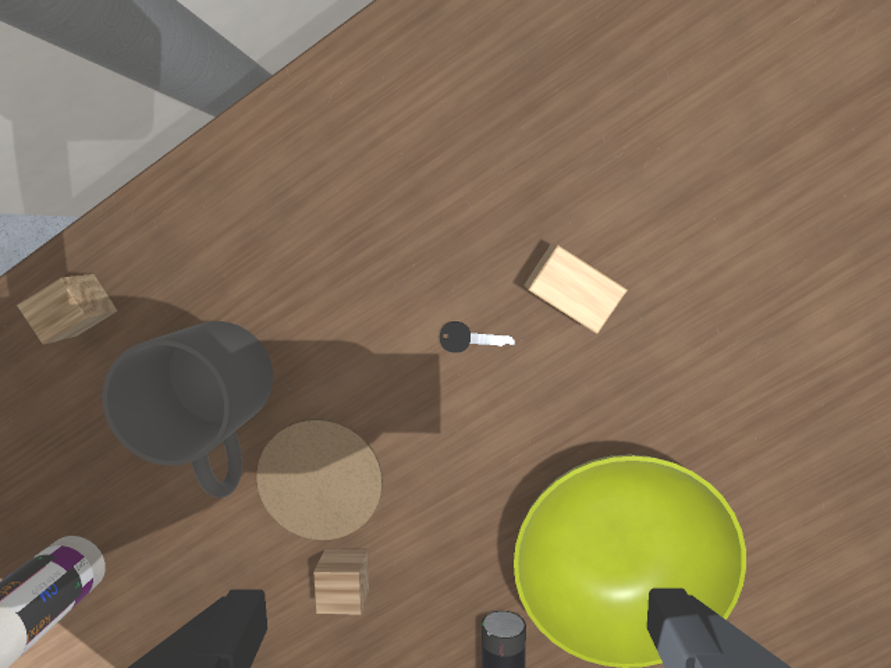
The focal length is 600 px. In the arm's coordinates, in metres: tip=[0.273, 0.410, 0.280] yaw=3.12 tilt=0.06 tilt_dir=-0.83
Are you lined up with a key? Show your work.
Key: pixel (465, 337)
Where the gripper would land: (470, 360)
Error right in the image ≈ -0.002 m
Error up in the image ≈ 0.018 m
Image right, in the arm's axes = (cos(yaw), sin(yaw)) = (cos(3.12), sin(3.12)) = (-1.000, 0.022)
Image up, in the arm's axes = (-sin(yaw), cos(yaw)) = (-0.022, -1.000)
Move = error right × image right + error up × image up = -0.002 × (-1.000, 0.022) + 0.018 × (-0.022, -1.000) = (0.002, -0.018) m
New position = tip + move = (0.273, 0.410) + (0.002, -0.018) = (0.275, 0.392) m
Distance to move = √(0.002² + (-0.018)²) = 0.018 m
Lined up (within 0.02 m)? 0.018 < 0.02, so yes
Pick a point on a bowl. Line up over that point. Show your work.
Bowl: pixel (624, 554)
Where the gripper would land: (470, 360)
Error right in the image ≈ 0.113 m
Error up in the image ≈ -0.146 m
Image right, in the arm's axes = (cos(yaw), sin(yaw)) = (cos(3.12), sin(3.12)) = (-1.000, 0.022)
Image up, in the arm's axes = (-sin(yaw), cos(yaw)) = (-0.022, -1.000)
Move = error right × image right + error up × image up = 0.113 × (-1.000, 0.022) + (-0.146) × (-0.022, -1.000) = (-0.110, 0.148) m
New position = tip + move = (0.273, 0.410) + (-0.110, 0.148) = (0.163, 0.558) m
Distance to move = √((-0.110)² + 0.148²) = 0.184 m
Lined up to begin with (within 0.02 m)? 0.184 ≥ 0.02, so no
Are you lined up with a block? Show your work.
Block: pixel (575, 287)
Where the gripper would land: (470, 360)
Error right in the image ≈ 0.068 m
Error up in the image ≈ 0.055 m
Image right, in the arm's axes = (cos(yaw), sin(yaw)) = (cos(3.12), sin(3.12)) = (-1.000, 0.022)
Image up, in the arm's axes = (-sin(yaw), cos(yaw)) = (-0.022, -1.000)
Move = error right × image right + error up × image up = 0.068 × (-1.000, 0.022) + 0.055 × (-0.022, -1.000) = (-0.069, -0.054) m
New position = tip + move = (0.273, 0.410) + (-0.069, -0.054) = (0.204, 0.356) m
Distance to move = √((-0.069)² + (-0.054)²) = 0.088 m
Lined up (within 0.02 m)? 0.088 ≥ 0.02, so no
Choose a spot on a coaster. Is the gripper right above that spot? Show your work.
Coaster: pixel (319, 479)
Where the gripper would land: (470, 360)
Error right in the image ≈ -0.112 m
Error up in the image ≈ -0.089 m
Image right, in the arm's axes = (cos(yaw), sin(yaw)) = (cos(3.12), sin(3.12)) = (-1.000, 0.022)
Image up, in the arm's axes = (-sin(yaw), cos(yaw)) = (-0.022, -1.000)
Move = error right × image right + error up × image up = -0.112 × (-1.000, 0.022) + (-0.089) × (-0.022, -1.000) = (0.114, 0.087) m
New position = tip + move = (0.273, 0.410) + (0.114, 0.087) = (0.387, 0.497) m
Distance to move = √(0.114² + 0.087²) = 0.143 m
Lined up (within 0.02 m)? 0.143 ≥ 0.02, so no
